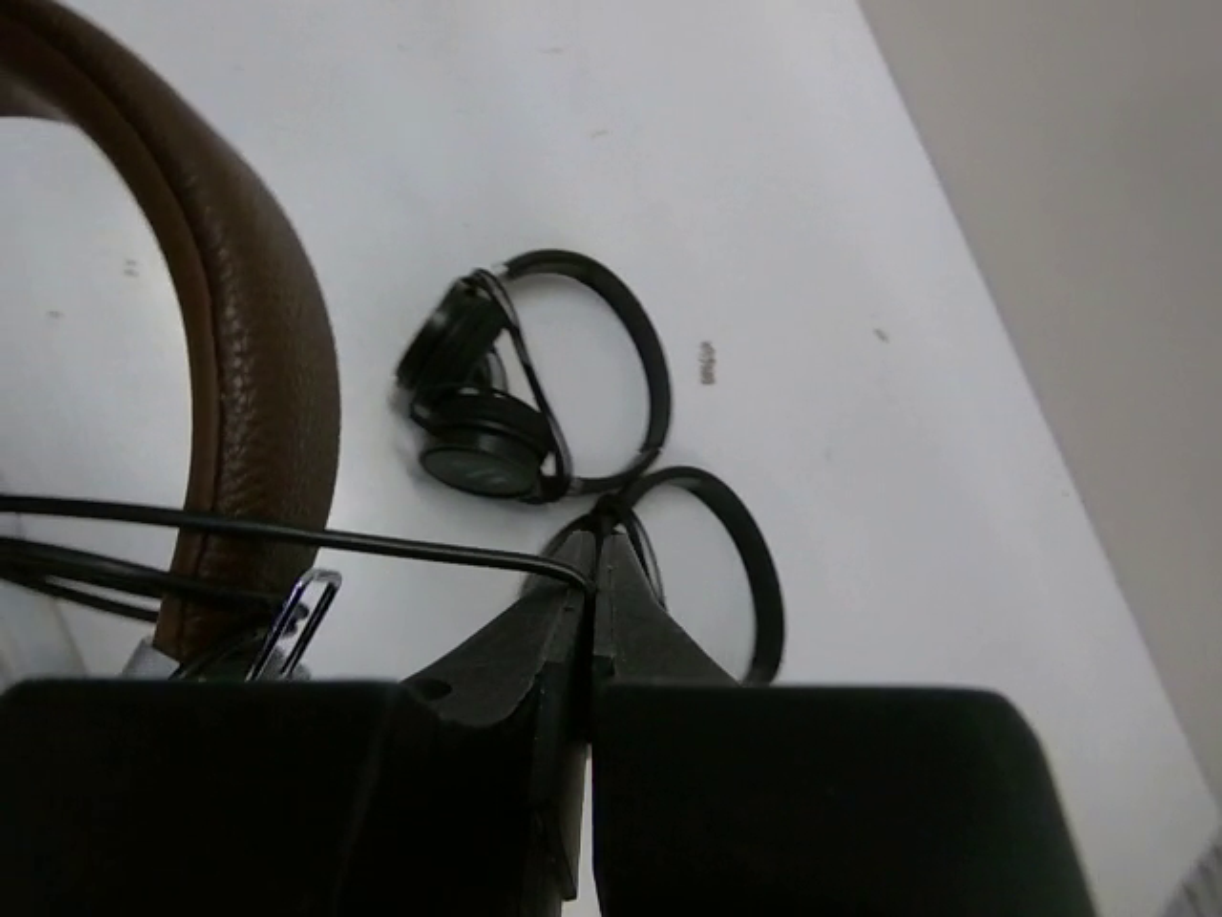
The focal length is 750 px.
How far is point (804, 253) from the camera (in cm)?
57.3
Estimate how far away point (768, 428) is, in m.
0.53
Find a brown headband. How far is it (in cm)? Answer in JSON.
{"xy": [260, 344], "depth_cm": 10.9}
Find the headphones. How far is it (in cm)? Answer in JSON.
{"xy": [489, 444], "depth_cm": 37.1}
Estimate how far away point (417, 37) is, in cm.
46.6
